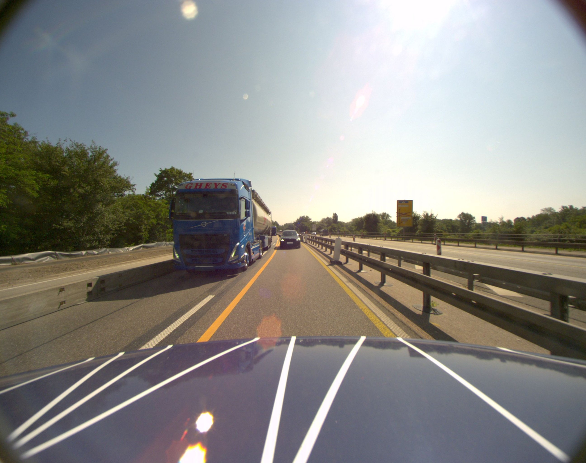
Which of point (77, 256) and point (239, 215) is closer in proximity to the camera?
point (239, 215)

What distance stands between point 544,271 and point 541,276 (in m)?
1.22

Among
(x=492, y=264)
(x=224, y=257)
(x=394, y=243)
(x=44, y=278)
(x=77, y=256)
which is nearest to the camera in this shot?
(x=224, y=257)

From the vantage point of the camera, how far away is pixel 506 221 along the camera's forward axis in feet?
75.4

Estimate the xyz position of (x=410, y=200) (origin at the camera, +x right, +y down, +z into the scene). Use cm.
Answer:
(2226, -639, 3921)

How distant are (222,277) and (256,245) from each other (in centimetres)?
390

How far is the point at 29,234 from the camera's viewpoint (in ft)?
41.6

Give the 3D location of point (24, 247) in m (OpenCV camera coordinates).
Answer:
(-17.83, 0.89, 13.63)

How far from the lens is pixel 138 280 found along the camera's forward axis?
6.58m

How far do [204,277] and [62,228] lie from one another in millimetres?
13547

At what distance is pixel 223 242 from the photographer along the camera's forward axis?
706 centimetres

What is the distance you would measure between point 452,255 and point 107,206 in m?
27.5

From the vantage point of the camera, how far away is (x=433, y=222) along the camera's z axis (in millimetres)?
33779

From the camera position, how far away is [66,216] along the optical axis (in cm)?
1486

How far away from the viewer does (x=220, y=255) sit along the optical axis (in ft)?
23.2

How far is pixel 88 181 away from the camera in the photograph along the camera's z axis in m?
14.7

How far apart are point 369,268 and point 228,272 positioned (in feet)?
20.5

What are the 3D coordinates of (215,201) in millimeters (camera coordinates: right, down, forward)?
(-3320, -1345, 8718)

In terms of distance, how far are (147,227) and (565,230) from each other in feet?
133

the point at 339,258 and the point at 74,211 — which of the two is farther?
the point at 74,211

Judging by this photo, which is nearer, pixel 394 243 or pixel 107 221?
pixel 107 221

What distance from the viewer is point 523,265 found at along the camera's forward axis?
10583 mm

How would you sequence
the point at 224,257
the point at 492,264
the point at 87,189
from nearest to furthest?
the point at 224,257 < the point at 492,264 < the point at 87,189
